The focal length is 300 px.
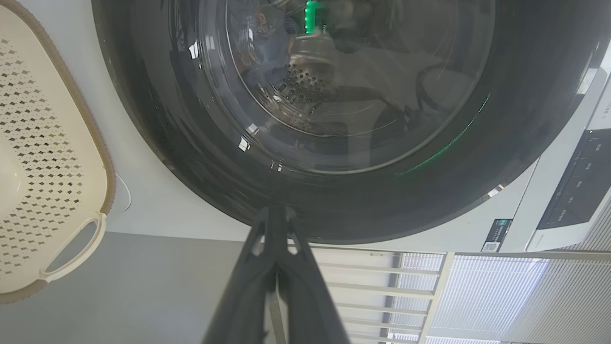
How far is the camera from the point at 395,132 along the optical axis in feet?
1.133

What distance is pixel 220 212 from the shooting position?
1.471ft

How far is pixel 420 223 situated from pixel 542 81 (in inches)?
7.03

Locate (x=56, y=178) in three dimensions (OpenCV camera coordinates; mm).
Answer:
(-354, 10, 391)

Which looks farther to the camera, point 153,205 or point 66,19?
point 153,205

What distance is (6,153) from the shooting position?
37.0 centimetres

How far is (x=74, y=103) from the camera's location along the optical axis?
1.143 ft

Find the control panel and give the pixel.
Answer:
[589,175]

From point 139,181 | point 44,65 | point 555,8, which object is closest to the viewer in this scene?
point 555,8

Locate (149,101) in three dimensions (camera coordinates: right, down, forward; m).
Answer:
(-0.172, -0.077, 0.310)

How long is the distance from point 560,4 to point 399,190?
21.6 centimetres

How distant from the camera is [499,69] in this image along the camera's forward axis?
11.20 inches

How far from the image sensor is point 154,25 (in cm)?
27.2

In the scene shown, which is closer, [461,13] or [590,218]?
[461,13]

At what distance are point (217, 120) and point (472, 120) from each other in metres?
0.274

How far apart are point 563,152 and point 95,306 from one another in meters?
0.743

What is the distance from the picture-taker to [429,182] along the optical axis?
34.1cm

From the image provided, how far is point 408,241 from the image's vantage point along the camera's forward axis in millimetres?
432
